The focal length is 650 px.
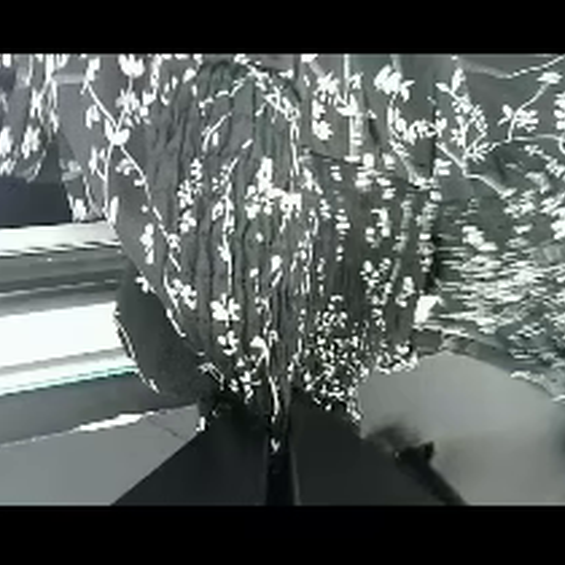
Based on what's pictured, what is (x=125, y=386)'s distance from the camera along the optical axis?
13.04 inches

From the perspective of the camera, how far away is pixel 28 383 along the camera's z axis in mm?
307

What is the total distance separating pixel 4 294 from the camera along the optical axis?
283mm

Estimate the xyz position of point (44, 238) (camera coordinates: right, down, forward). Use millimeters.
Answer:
(-104, -19, 280)

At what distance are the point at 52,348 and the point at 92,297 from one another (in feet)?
0.105

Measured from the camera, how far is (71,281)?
293 millimetres

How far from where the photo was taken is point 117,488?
1.181ft

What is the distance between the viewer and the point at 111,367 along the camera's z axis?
32.3 centimetres

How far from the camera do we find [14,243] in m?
0.275

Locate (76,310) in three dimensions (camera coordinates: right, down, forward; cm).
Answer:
(-9.6, 1.3, 30.1)

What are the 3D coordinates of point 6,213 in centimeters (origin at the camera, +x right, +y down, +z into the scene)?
(-11.5, -2.9, 26.9)

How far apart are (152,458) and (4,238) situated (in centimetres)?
15.5

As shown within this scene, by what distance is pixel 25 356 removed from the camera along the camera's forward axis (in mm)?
300

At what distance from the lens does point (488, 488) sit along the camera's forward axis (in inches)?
19.14
